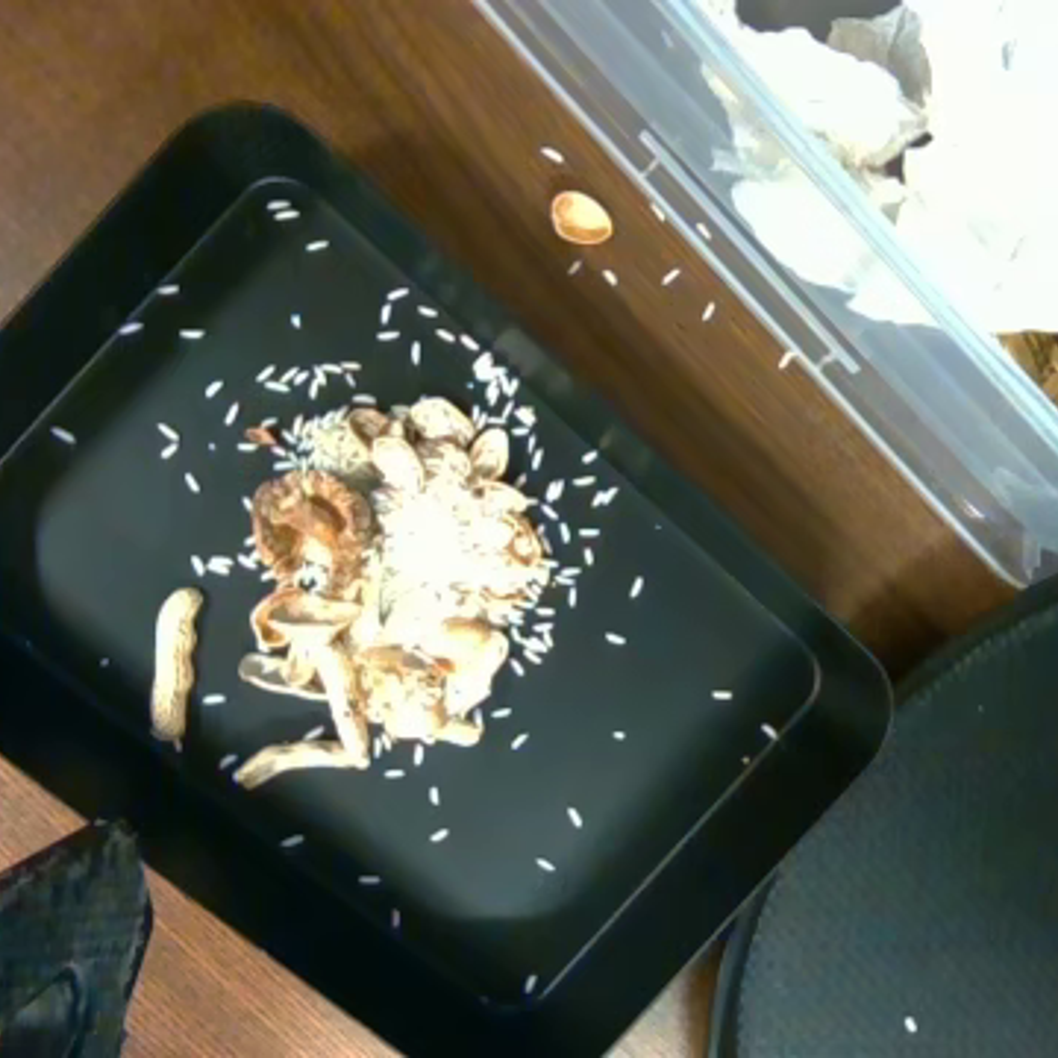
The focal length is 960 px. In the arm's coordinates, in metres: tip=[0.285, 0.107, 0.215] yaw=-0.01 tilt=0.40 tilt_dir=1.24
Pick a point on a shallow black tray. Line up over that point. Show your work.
Shallow black tray: at (10, 542)
Where the gripper would land: (526, 583)
Gap right in the picture: about -0.160 m
Gap up in the picture: about 0.014 m
Picture right, in the arm's axes = (cos(yaw), sin(yaw)) = (cos(-0.01), sin(-0.01)) = (1.000, -0.010)
Picture up, in the arm's axes = (-sin(yaw), cos(yaw)) = (0.010, 1.000)
Move = gap right * picture right + gap up * picture up = -0.160 * (1.000, -0.010) + 0.014 * (0.010, 1.000) = (-0.160, 0.016) m
Goal = tip + move = (0.285, 0.107) + (-0.160, 0.016) = (0.125, 0.123) m
Length of the move = sqrt((-0.160)^2 + 0.016^2) = 0.161 m
Lined up already (within 0.02 m)? 0.161 >= 0.02, so no
